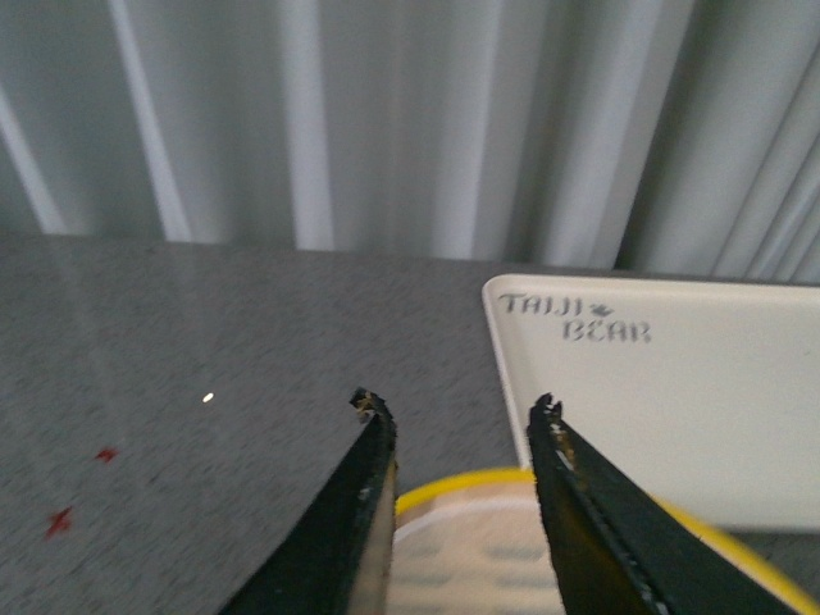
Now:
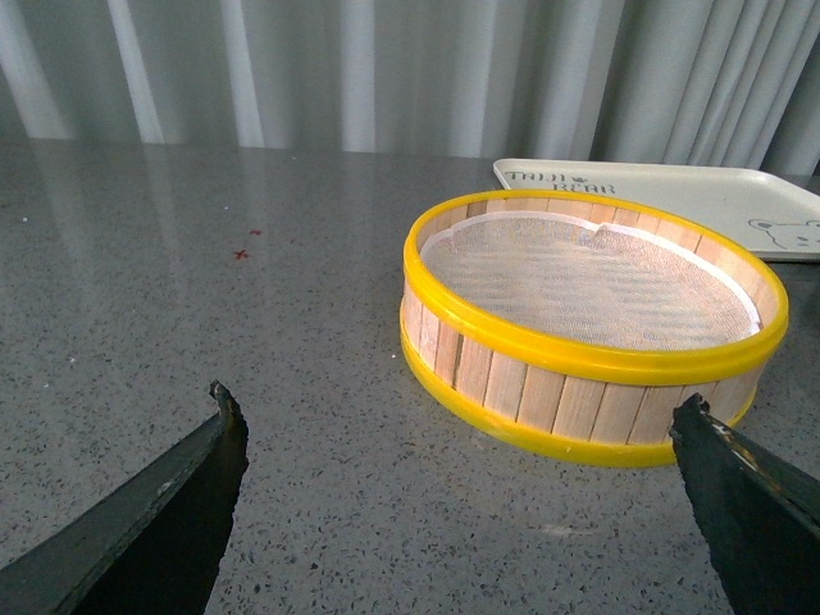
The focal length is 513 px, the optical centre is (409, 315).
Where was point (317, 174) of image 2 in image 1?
[243, 301]
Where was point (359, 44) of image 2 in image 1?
[302, 123]
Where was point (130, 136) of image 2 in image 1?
[24, 227]
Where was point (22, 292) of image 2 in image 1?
out of view
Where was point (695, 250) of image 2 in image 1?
out of view
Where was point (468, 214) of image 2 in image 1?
hidden
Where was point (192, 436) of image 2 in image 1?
on the gripper
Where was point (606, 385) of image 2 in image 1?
out of view
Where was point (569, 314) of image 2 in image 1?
out of view
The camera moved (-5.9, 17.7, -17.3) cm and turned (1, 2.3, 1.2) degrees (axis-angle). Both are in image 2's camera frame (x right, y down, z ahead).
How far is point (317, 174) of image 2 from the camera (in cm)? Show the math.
Match in image 1: (243, 301)
Lens distortion: small
Without the rotation = (243, 301) rotated by (-1, -2.3, -1.2) degrees = (220, 314)
Shift in y = 314 - 174 = 140 px
Pixels from centre = 314 - 315 = -1 px
Depth = (focal length × move down - pixels from centre × move ahead) / shift = (513 × 17.7 - (-1) × (-17.3)) / 140 = (9080.1 - 17.3) / 140 = 9062.8 / 140 = 64.7 cm
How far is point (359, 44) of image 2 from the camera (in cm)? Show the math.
Match in image 1: (302, 123)
Lens distortion: small
Without the rotation = (302, 123) rotated by (-1, -2.3, -1.2) degrees = (277, 134)
Shift in y = 134 - 44 = 90 px
Pixels from centre = 134 - 315 = -181 px
Depth = (focal length × move down - pixels from centre × move ahead) / shift = (513 × 17.7 - (-181) × (-17.3)) / 90 = (9080.1 - 3131.3) / 90 = 5948.8 / 90 = 66.1 cm
